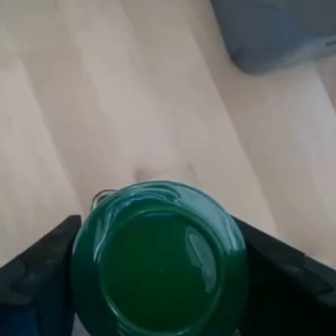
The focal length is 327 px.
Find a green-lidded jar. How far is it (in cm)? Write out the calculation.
Location: (160, 264)
Endpoints: (71, 267), (249, 267)
Apparent size = 249 - 71 = 178 px
True size ≈ 4.5 cm
Distance = focal length × true size / apparent size = 327 × 4.5 / 178 = 8.3 cm
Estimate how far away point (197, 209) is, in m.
0.081
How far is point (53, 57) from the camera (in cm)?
25.7
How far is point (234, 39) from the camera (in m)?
0.256
